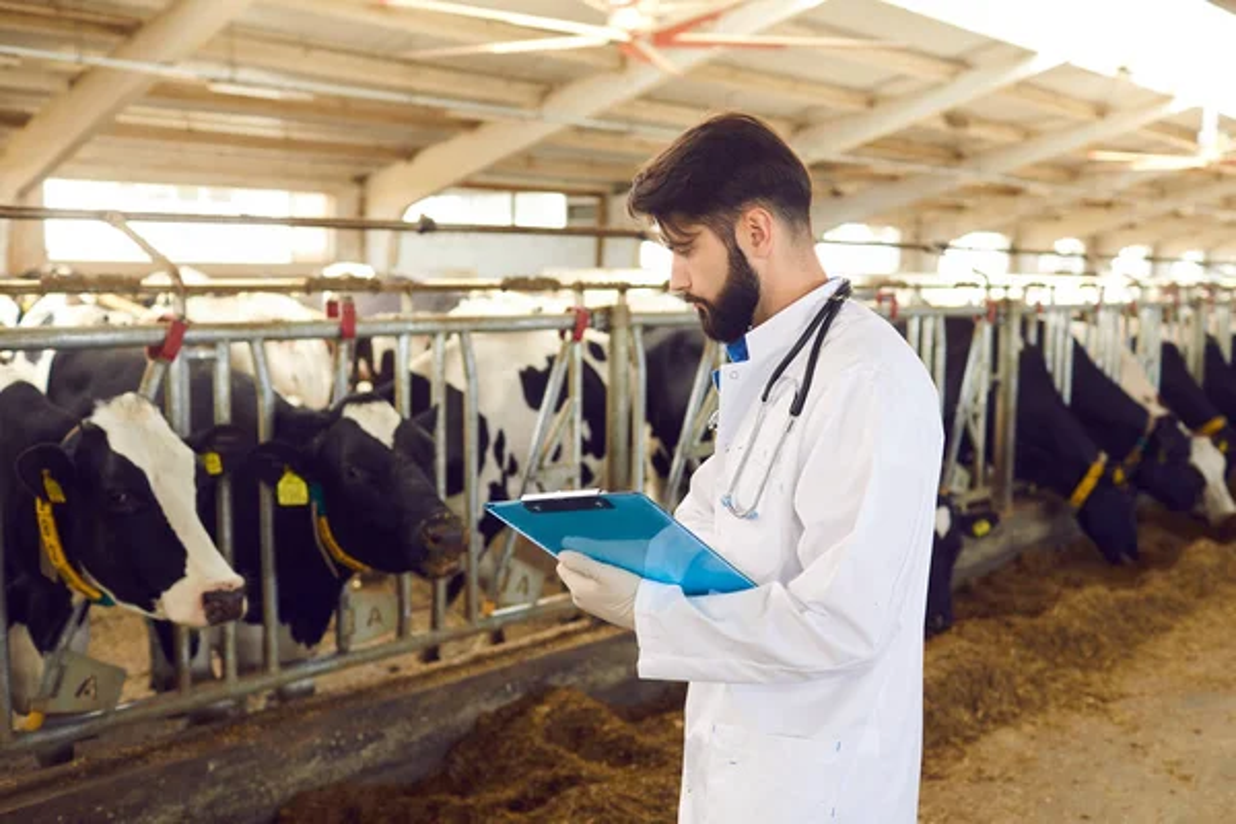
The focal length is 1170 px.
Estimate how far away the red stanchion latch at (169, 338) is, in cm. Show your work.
Opposite edges: (179, 317), (158, 361)
Physical span ≈ 13.4 cm
Apparent span = sqrt((179 - 158)^2 + (361 - 317)^2) = 49 px
Depth = focal length * physical span / apparent span = 1170 * 13.4 / 49 = 320.0 cm
